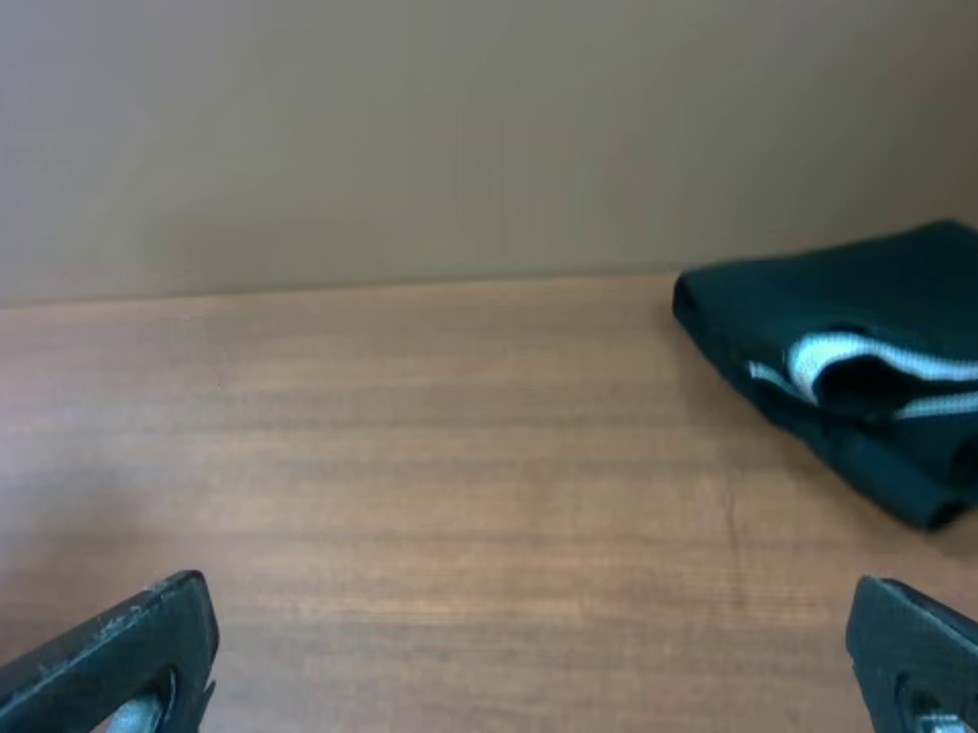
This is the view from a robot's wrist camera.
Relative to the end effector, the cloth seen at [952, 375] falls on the right.
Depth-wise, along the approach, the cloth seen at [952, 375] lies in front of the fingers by 24 centimetres.
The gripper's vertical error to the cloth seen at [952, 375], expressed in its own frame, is 8 centimetres down.
